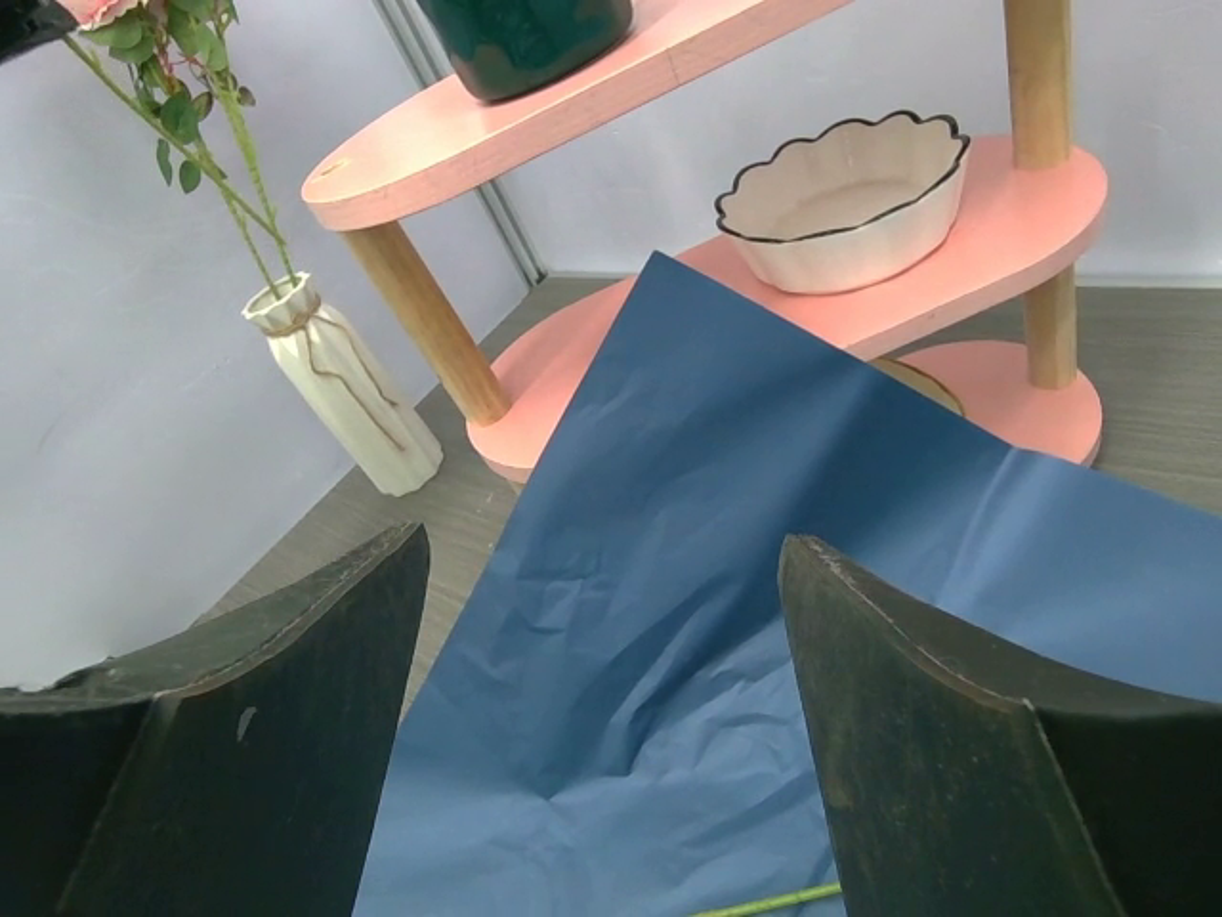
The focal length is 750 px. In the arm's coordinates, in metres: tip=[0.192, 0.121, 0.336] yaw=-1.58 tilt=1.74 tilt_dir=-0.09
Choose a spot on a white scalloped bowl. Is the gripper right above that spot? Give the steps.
White scalloped bowl: pixel (850, 205)
Going straight down, the gripper lands: below the picture
Offset right in the picture ≈ 0.115 m
Offset up in the picture ≈ 0.352 m
Picture right, in the arm's axes = (cos(yaw), sin(yaw)) = (cos(-1.58), sin(-1.58)) = (-0.009, -1.000)
Picture up, in the arm's axes = (-sin(yaw), cos(yaw)) = (1.000, -0.009)
Move = offset right * picture right + offset up * picture up = 0.115 * (-0.009, -1.000) + 0.352 * (1.000, -0.009) = (0.351, -0.118) m
Target = tip + move = (0.192, 0.121) + (0.351, -0.118) = (0.543, 0.003) m
Distance to move = sqrt(0.351^2 + (-0.118)^2) = 0.370 m
Lined up (within 0.02 m)? 0.370 >= 0.02, so no
